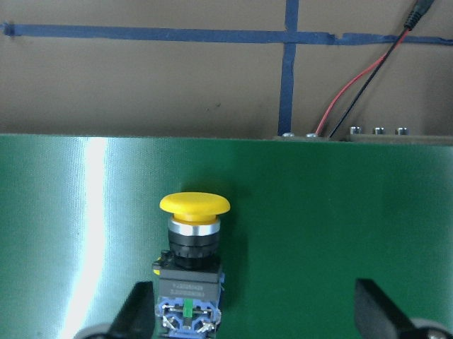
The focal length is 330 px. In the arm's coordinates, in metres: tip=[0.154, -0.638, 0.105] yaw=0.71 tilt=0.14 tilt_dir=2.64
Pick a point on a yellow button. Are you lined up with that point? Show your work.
Yellow button: pixel (189, 206)
Going straight down, the gripper lands at: (250, 262)
Offset right in the picture ≈ -0.033 m
Offset up in the picture ≈ 0.039 m
Picture right, in the arm's axes = (cos(yaw), sin(yaw)) = (cos(0.71), sin(0.71)) = (0.758, 0.652)
Picture up, in the arm's axes = (-sin(yaw), cos(yaw)) = (-0.652, 0.758)
Move = offset right * picture right + offset up * picture up = -0.033 * (0.758, 0.652) + 0.039 * (-0.652, 0.758) = (-0.050, 0.008) m
Goal = tip + move = (0.154, -0.638) + (-0.050, 0.008) = (0.104, -0.630) m
Distance to move = sqrt((-0.050)^2 + 0.008^2) = 0.051 m
Lined up (within 0.02 m)? 0.051 >= 0.02, so no
